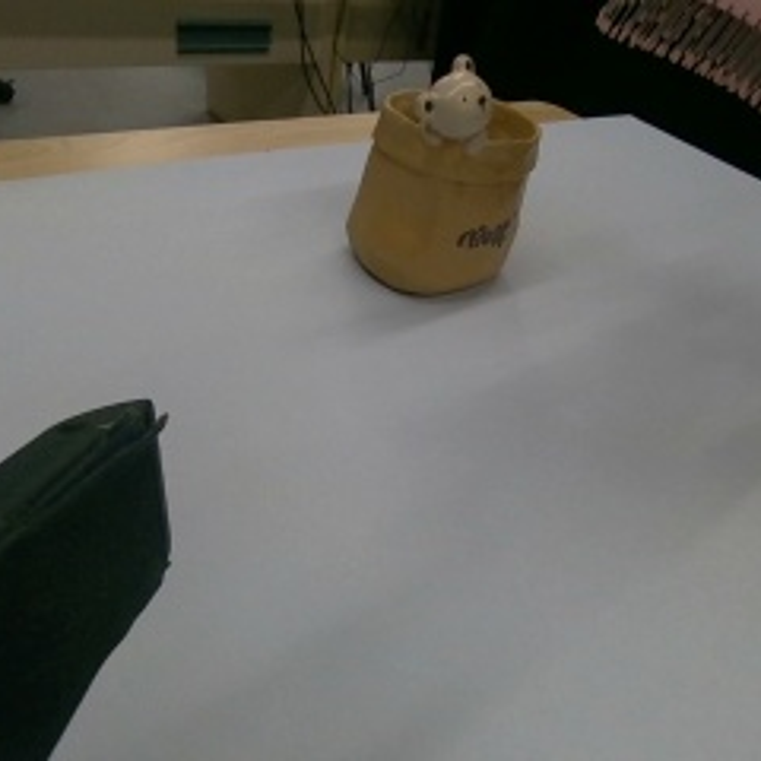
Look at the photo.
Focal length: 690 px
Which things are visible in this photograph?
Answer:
A tan container, a small animal figure, a table, cables and a dark green gripper finger
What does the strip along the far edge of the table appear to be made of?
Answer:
The strip appears to be made of light-coloured wood.
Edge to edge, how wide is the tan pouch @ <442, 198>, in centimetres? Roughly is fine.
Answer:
7
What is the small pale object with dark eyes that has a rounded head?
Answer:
An animal figurine
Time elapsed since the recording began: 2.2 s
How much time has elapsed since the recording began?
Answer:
2.2 s
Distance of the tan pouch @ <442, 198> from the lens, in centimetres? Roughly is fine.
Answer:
30
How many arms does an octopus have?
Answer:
An octopus has eight arms.
